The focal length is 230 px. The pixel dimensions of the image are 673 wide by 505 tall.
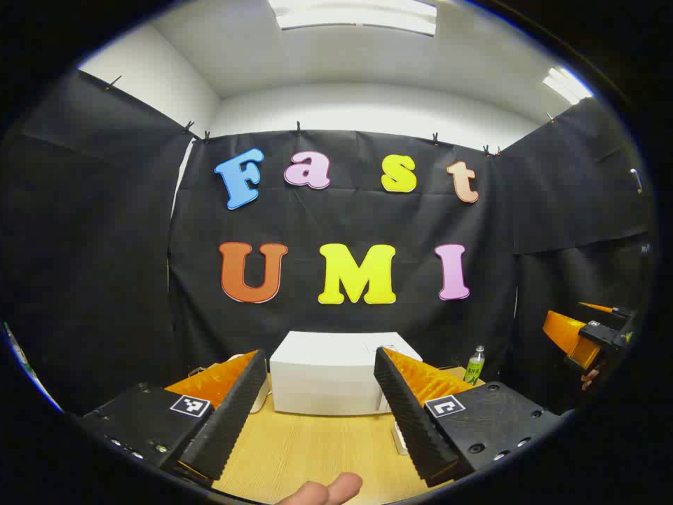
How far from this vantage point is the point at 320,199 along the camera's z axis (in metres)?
0.981

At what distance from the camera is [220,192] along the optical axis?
3.113ft

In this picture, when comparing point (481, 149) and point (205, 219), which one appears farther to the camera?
point (481, 149)

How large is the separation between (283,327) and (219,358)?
368mm

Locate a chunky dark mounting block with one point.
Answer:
[489,421]

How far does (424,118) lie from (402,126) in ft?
1.094

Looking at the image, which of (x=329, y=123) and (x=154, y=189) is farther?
(x=329, y=123)

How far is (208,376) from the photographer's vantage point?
0.094 meters

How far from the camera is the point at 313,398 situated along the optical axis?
47.0 centimetres

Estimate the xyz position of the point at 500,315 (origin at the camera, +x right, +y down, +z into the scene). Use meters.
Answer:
(0.859, 0.364, 0.898)

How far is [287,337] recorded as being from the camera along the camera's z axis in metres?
0.680

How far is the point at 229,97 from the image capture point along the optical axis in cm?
133.5

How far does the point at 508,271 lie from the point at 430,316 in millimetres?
534

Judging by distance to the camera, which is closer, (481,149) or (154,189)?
(154,189)

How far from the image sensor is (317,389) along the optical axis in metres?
0.471

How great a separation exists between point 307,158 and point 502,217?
1.095 meters

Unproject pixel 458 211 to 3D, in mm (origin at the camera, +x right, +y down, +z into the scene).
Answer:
(616, -235, 999)

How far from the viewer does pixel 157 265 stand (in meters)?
0.739
